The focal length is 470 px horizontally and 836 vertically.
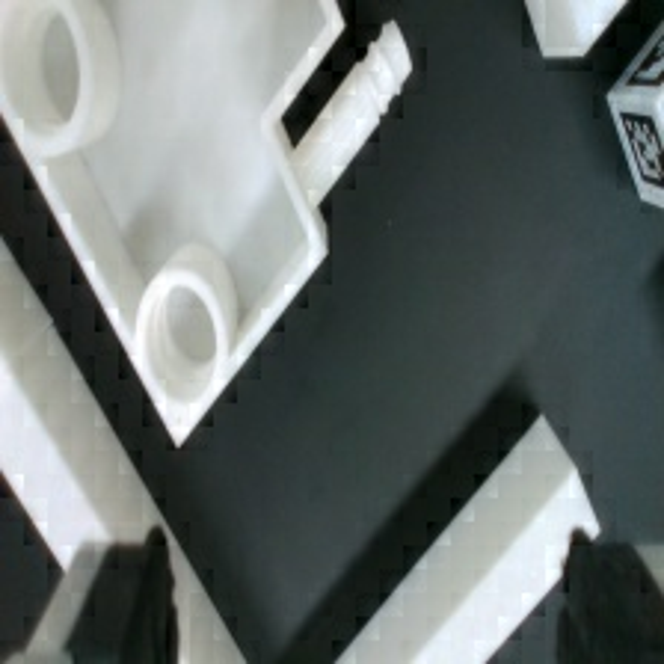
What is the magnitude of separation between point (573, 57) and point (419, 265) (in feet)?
0.246

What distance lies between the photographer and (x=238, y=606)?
22.1cm

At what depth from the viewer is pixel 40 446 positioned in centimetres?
17.4

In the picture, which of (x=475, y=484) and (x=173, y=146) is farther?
(x=475, y=484)

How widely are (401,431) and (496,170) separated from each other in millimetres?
74

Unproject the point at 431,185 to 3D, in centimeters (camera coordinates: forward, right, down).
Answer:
(19.2, 3.9, -3.3)

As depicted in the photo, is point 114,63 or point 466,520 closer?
point 114,63

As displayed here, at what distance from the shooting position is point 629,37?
0.185 meters

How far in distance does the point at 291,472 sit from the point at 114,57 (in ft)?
0.386

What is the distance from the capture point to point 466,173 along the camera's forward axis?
191mm

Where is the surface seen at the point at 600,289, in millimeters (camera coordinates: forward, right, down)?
(202, 113, -9)

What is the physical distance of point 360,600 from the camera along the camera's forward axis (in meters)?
0.222

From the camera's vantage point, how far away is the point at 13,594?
0.215 meters

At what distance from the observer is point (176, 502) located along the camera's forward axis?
0.691 ft

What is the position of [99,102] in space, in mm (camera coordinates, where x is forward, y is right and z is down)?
(165, -83, -44)

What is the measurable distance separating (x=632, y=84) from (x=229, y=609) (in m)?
0.209

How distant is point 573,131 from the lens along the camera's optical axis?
0.625 feet

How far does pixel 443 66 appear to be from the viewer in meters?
0.184

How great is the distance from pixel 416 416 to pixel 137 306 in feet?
0.389

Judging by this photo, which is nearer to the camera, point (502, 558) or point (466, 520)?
point (502, 558)

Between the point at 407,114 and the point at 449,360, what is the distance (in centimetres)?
6.2
